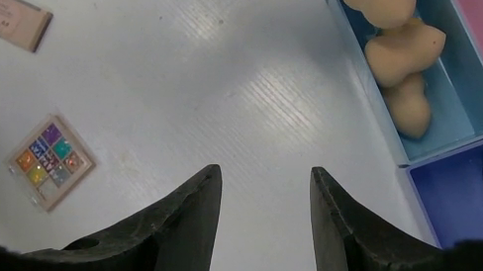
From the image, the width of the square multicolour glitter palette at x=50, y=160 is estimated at 3 inches.
